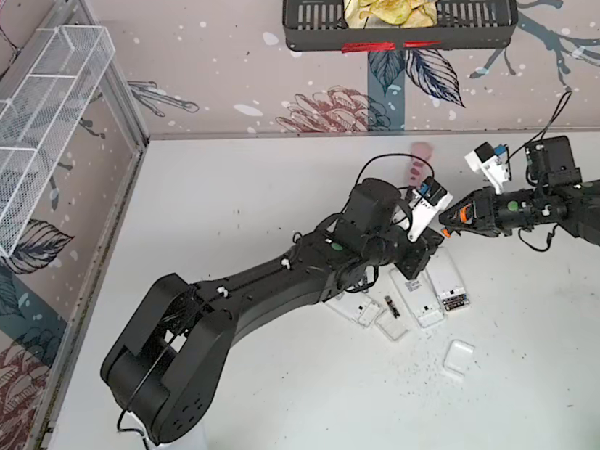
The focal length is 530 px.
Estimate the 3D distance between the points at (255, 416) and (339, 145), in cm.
63.4
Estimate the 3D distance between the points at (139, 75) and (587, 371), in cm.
105.3
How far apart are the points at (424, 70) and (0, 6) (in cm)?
78.5
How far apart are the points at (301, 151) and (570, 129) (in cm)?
65.3
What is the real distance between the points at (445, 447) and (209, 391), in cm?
47.8
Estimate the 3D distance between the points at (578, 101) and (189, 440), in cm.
105.3
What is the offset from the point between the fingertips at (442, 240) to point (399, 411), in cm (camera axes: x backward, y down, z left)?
2.0, 27.2, 7.1
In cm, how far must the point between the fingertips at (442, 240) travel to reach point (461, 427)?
29.2
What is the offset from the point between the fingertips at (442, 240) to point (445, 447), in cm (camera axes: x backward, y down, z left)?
4.3, 31.7, 0.1
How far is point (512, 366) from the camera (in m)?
0.894
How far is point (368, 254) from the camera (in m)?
0.725
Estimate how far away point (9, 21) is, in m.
0.841
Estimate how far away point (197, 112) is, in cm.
123.6
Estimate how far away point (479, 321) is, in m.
0.935
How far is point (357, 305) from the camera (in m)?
0.947
